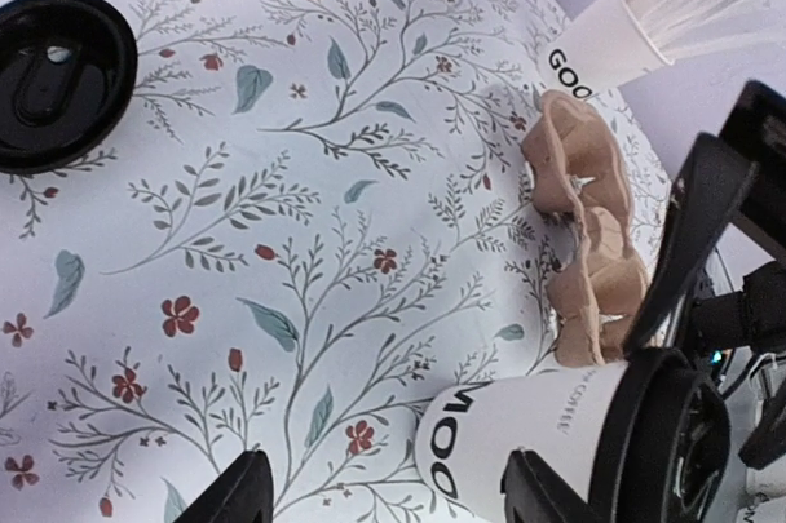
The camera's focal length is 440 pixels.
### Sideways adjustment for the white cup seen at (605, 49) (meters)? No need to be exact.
Right 0.18 meters

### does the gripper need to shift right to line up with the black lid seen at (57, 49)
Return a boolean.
False

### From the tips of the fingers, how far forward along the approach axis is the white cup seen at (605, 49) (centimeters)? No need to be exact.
29 centimeters

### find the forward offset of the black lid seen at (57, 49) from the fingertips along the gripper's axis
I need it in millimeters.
111 millimeters

